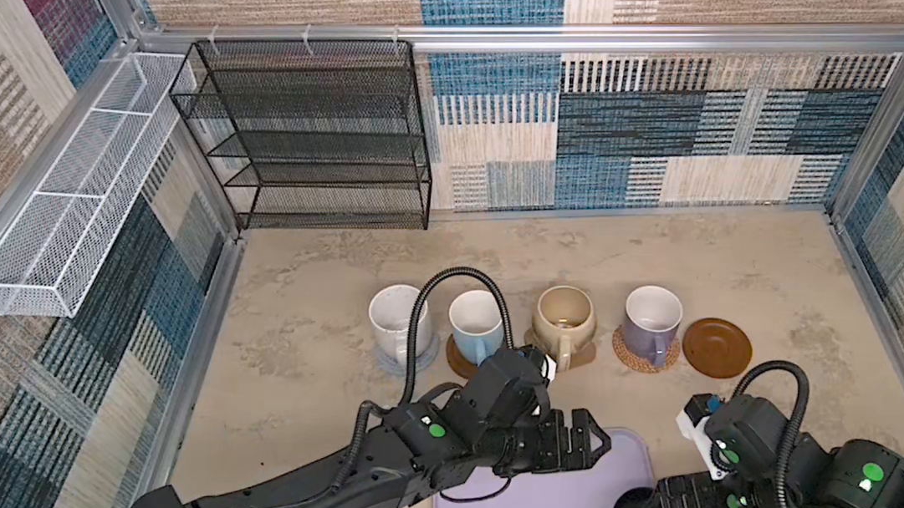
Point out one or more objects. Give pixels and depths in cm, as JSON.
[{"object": "white mug purple handle", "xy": [652, 313], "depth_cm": 101.5}, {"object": "dark brown round coaster", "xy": [720, 349], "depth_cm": 102.9}, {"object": "woven rattan round coaster", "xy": [636, 362], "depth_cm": 101.2}, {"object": "black wire shelf rack", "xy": [294, 134], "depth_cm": 111.5}]
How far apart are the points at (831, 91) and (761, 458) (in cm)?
75.7
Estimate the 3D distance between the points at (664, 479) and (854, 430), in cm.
44.0
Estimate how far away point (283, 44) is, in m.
0.934
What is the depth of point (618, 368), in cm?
101.2
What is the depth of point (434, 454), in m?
0.567
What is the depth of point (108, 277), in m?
0.897
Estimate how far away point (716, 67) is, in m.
1.036
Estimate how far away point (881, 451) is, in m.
0.527
